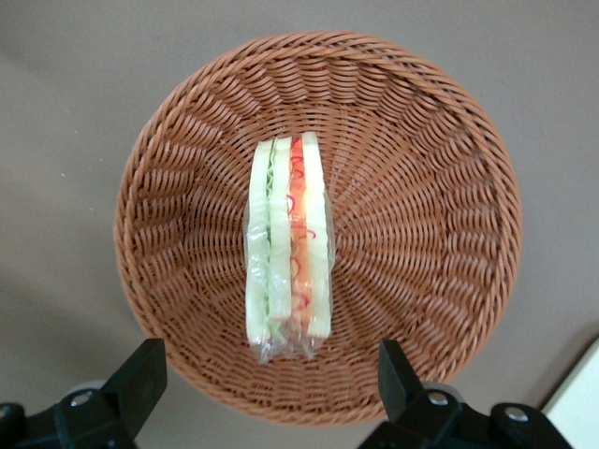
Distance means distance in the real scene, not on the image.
Input: How much distance lies between the spot at (138, 287) and the spot at (425, 420), point to point?
Output: 23.4 cm.
Input: Kindly provide the distance between the spot at (258, 95) and the sandwich at (288, 243).
Output: 12.3 cm.
Input: Does the spot at (315, 253) or the spot at (138, 135) sit farther from the camera?
Output: The spot at (138, 135).
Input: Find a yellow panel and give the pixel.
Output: Not in this picture.
